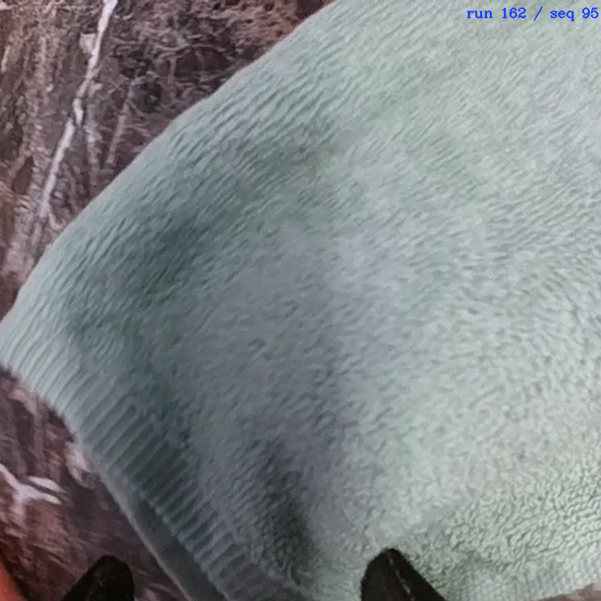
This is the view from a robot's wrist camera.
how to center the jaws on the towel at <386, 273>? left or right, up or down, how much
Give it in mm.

right 29, then up 59

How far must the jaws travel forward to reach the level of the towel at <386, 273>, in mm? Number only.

30

